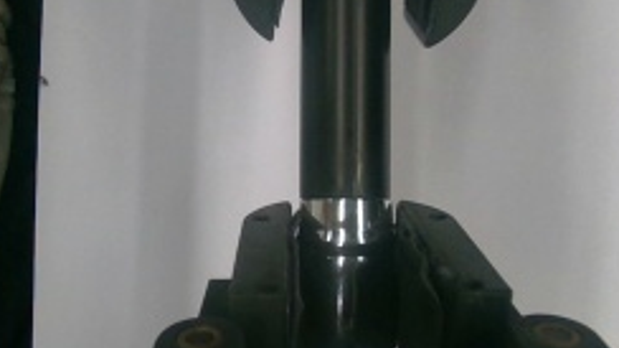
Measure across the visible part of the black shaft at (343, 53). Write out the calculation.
Actual size ≈ 1.4 cm
Endpoints: (303, 53), (386, 53)
Size in pixels = 386 - 303 = 83 px
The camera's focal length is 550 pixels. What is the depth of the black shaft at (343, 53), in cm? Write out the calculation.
Distance = focal length * actual size / size in pixels = 550 * 1.4 / 83 = 9.3 cm
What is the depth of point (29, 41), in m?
0.242
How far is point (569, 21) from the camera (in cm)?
19.1
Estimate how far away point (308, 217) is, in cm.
9.8
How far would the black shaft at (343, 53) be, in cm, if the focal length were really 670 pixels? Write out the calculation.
Distance = focal length * actual size / size in pixels = 670 * 1.4 / 83 = 11.3 cm
